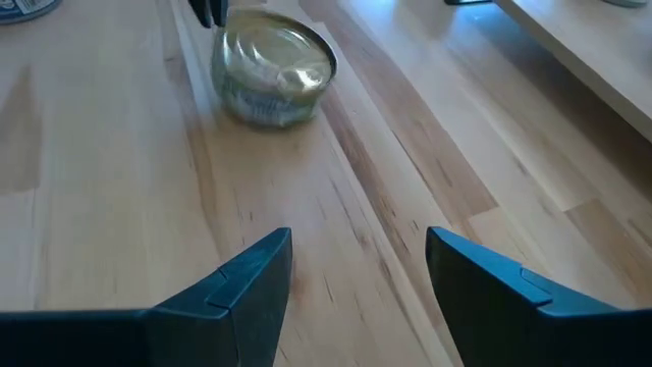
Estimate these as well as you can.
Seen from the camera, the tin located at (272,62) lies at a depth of 21.4 centimeters.
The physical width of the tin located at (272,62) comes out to 7.8 centimeters.
